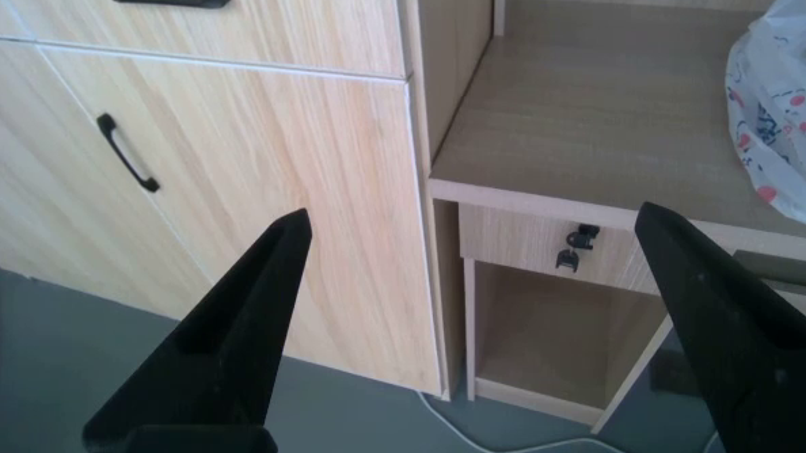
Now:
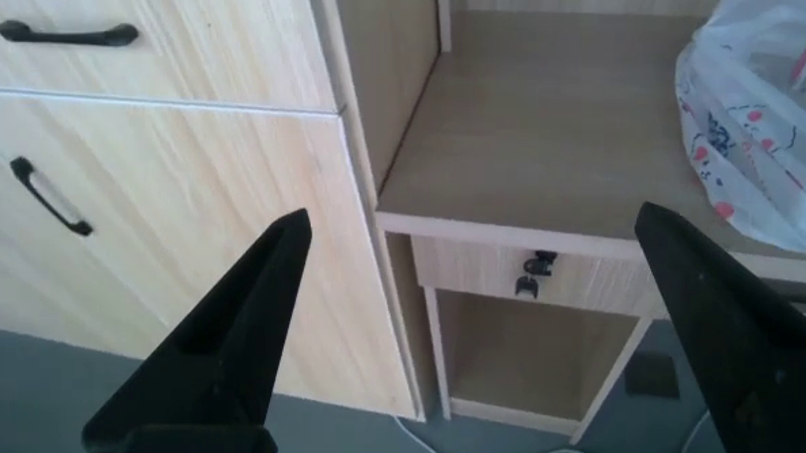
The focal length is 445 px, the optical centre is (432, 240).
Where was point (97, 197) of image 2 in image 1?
[168, 155]
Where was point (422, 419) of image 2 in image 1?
[447, 398]
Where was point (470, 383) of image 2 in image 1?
[497, 363]
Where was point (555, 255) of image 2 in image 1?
[598, 229]
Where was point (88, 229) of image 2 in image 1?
[156, 186]
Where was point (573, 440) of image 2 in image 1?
[594, 429]
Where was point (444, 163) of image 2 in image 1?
[494, 138]
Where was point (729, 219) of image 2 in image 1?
[772, 202]
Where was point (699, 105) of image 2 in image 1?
[748, 93]
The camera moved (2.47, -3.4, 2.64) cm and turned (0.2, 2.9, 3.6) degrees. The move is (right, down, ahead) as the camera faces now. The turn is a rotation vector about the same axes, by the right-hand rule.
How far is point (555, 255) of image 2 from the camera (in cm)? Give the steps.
Match in image 1: (598, 229)
Lens distortion: small
Corrected for the turn = (598, 229) rotated by (-0.2, -2.9, -3.6) degrees = (572, 221)
Disparity in y = 221 - 255 = -34 px
Pixels from centre = 221 - 240 = -19 px
Depth = (focal length · move down - pixels from centre · move ahead) / disparity = (445 · (-3.4) - (-19) · 2.64) / (-34) = (-1513 - (-50.16)) / (-34) = -1462.84 / (-34) = 43.0 cm
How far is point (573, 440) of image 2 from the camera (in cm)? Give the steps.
Match in image 1: (594, 429)
Lens distortion: small
Corrected for the turn = (594, 429) rotated by (-0.2, -2.9, -3.6) degrees = (580, 418)
Disparity in y = 418 - 440 = -22 px
Pixels from centre = 418 - 240 = 178 px
Depth = (focal length · move down - pixels from centre · move ahead) / disparity = (445 · (-3.4) - 178 · 2.64) / (-22) = (-1513 - 469.92) / (-22) = -1982.92 / (-22) = 90.1 cm
